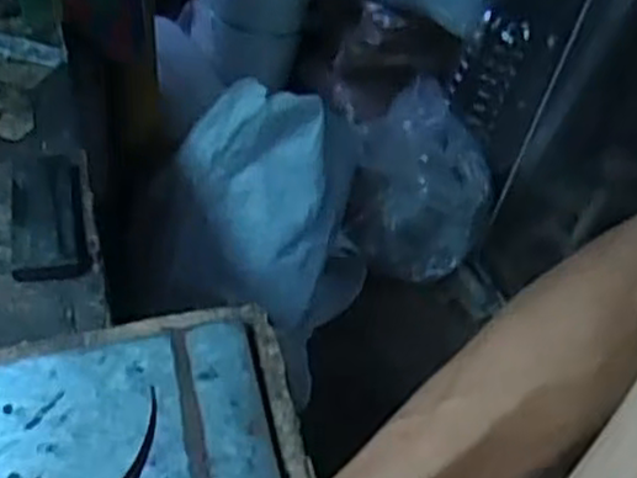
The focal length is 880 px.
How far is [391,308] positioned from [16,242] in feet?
4.060

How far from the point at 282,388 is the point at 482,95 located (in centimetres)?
130.6

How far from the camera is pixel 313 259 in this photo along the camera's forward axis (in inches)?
55.05

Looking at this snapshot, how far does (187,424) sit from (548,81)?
4.527 feet

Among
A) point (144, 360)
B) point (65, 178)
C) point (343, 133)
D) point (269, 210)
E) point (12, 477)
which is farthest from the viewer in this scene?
point (343, 133)

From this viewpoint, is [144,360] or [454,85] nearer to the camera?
[144,360]

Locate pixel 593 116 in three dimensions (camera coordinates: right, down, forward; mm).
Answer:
(559, -249, 1809)

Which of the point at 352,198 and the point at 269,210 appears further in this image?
the point at 352,198

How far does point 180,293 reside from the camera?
1302 mm

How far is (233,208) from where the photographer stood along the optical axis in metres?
1.313

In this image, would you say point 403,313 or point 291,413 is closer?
point 291,413

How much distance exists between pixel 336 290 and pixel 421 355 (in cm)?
30.7

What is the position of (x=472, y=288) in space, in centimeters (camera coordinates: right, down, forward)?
(32.8, 10.6, 188.0)

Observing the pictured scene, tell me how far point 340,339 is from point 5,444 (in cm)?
135.8

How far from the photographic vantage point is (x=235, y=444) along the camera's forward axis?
550mm

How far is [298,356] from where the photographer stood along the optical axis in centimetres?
145.1

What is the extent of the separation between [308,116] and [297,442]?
2.601 ft

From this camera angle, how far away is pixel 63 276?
2.261 ft

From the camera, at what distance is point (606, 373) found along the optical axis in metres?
0.403

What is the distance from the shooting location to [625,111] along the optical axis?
1817 mm

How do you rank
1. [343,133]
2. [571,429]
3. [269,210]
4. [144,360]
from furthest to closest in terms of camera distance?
[343,133], [269,210], [144,360], [571,429]

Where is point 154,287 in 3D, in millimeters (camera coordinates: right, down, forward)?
(-236, 70, 1270)

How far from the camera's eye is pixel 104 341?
0.605 metres
